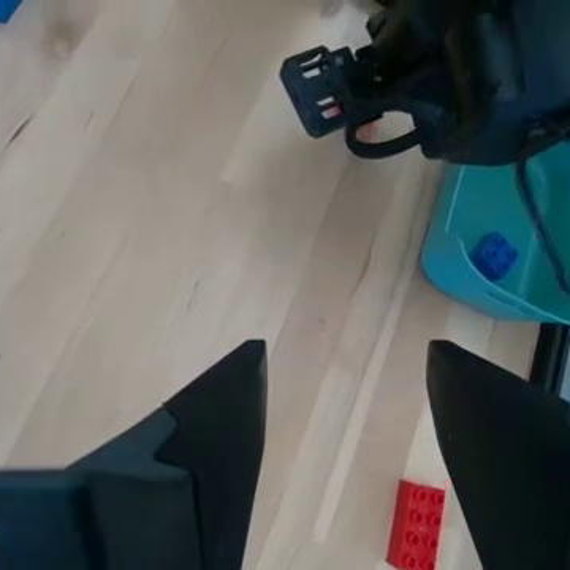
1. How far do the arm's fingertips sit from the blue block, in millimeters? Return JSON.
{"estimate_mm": 404}
